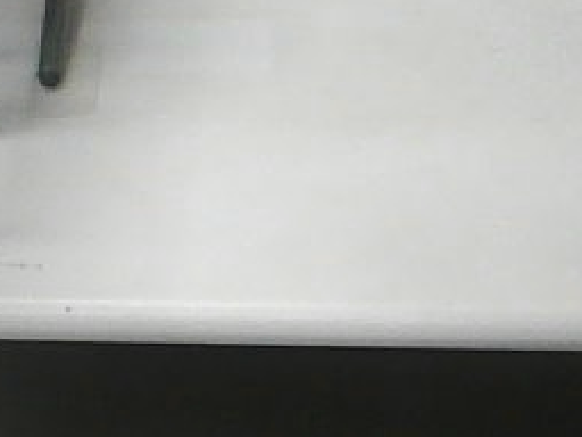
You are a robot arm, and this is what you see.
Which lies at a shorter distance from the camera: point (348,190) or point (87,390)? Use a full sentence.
Between point (348,190) and point (87,390), the lens is nearest to point (348,190).
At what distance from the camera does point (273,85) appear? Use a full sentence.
From the viewpoint of this photo, point (273,85) is 49.1 centimetres away.
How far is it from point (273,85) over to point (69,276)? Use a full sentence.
In the real scene, point (273,85) and point (69,276) are separated by 12.4 centimetres, point to point.
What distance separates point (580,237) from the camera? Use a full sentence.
Point (580,237) appears at a camera distance of 44.2 centimetres.
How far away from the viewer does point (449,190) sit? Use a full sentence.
Point (449,190) sits 45.7 centimetres from the camera.
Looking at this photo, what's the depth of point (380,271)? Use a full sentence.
Measured from the camera, point (380,271) is 43.7 centimetres away.
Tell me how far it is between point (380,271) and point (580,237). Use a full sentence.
The Euclidean distance from point (380,271) to point (580,237) measures 8.0 centimetres.
